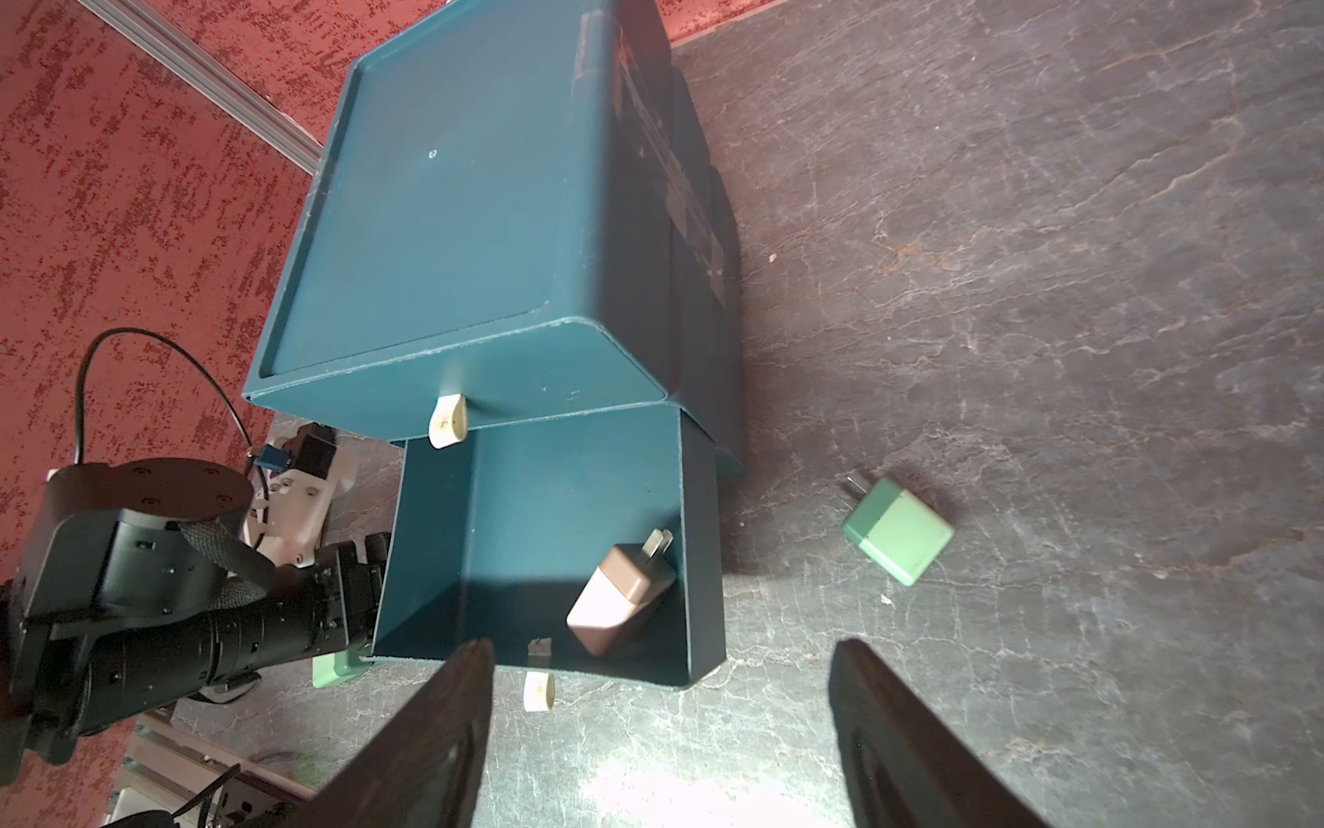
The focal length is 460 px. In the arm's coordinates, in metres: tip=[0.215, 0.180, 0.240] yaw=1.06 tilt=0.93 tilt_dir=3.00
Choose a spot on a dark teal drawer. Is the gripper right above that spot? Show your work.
Dark teal drawer: at (466, 214)
Spot straight below the gripper: (814, 630)
Gap right in the image ≈ -0.089 m
Gap up in the image ≈ 0.148 m
Image right, in the arm's axes = (cos(yaw), sin(yaw)) = (cos(1.06), sin(1.06)) = (0.489, 0.872)
Image up, in the arm's axes = (-sin(yaw), cos(yaw)) = (-0.872, 0.489)
Move = gap right × image right + gap up × image up = -0.089 × (0.489, 0.872) + 0.148 × (-0.872, 0.489) = (-0.173, -0.005) m
Target = tip + move = (0.215, 0.180) + (-0.173, -0.005) = (0.042, 0.175) m
Distance to move = √((-0.173)² + (-0.005)²) = 0.173 m
Lined up (within 0.02 m)? 0.173 ≥ 0.02, so no
